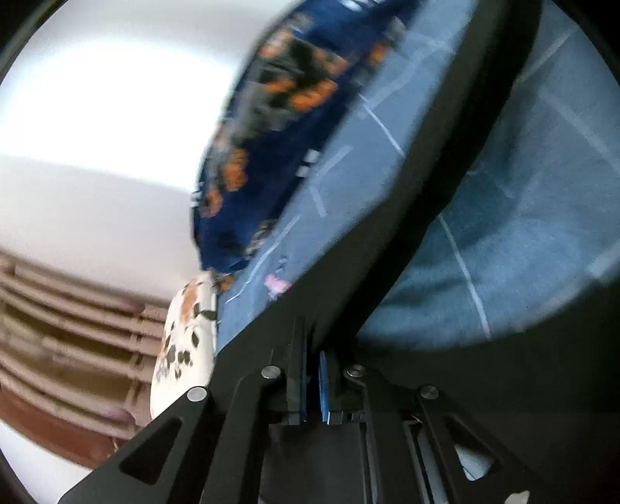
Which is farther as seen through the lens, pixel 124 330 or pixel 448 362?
pixel 124 330

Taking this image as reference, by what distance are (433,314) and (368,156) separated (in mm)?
171

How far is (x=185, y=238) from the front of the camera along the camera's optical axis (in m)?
0.748

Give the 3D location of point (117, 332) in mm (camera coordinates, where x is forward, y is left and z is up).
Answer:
(839, 910, -332)

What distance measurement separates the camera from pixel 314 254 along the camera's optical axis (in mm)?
277

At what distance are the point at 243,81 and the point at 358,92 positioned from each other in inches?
8.68

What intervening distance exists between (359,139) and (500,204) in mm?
184

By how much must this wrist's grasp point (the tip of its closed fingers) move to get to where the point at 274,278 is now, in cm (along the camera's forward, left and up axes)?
(24.1, 5.4, 1.3)

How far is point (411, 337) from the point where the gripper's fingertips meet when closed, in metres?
0.070

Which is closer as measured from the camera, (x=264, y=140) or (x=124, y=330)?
(x=264, y=140)

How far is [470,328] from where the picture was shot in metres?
0.109

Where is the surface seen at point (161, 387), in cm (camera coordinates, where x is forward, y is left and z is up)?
(67.7, 54.4, -46.1)

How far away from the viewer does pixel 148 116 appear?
0.379 meters

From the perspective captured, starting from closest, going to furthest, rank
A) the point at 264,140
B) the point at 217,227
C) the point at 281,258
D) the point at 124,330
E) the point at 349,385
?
the point at 349,385 → the point at 264,140 → the point at 281,258 → the point at 217,227 → the point at 124,330

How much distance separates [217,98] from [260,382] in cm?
52.7

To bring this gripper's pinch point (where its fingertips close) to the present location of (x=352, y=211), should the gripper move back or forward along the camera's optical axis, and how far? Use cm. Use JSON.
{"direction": "forward", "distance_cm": 10.2}

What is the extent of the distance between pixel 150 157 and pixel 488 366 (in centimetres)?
70.9

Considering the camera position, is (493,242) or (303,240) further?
(303,240)

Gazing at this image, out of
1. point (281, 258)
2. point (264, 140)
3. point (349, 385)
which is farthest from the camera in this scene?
point (281, 258)

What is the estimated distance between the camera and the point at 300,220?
13.07 inches

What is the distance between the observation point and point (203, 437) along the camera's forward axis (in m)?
0.049

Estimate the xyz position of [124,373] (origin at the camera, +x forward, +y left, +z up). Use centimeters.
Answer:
(77.3, 85.0, -51.2)

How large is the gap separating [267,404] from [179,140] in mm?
592

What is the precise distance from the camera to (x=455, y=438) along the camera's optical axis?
1.78 inches

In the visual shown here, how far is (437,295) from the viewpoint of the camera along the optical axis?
0.135 m

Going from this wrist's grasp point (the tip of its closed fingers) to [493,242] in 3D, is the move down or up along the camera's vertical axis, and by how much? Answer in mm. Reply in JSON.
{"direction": "up", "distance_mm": 48}

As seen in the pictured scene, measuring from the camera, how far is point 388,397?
0.061 m
